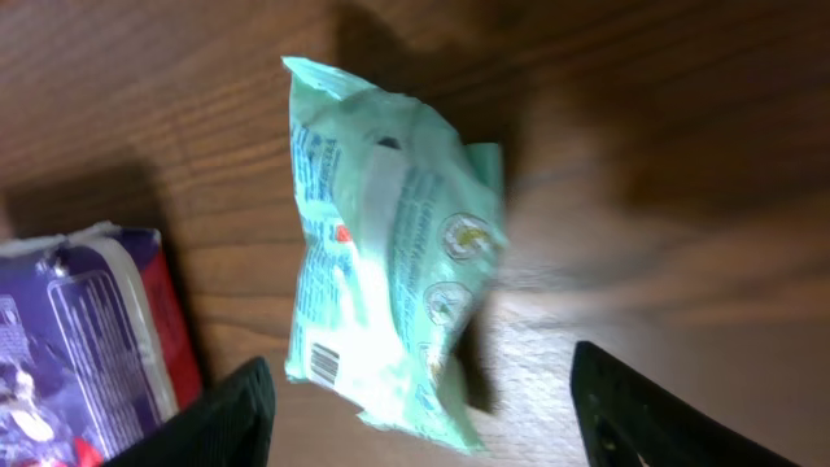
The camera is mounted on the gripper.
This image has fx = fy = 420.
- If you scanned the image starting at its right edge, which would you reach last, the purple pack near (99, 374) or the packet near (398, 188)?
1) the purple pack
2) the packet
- 1)
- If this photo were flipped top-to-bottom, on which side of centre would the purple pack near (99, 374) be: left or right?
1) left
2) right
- 1)
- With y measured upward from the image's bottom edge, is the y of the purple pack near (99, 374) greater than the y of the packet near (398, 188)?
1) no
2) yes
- 1)
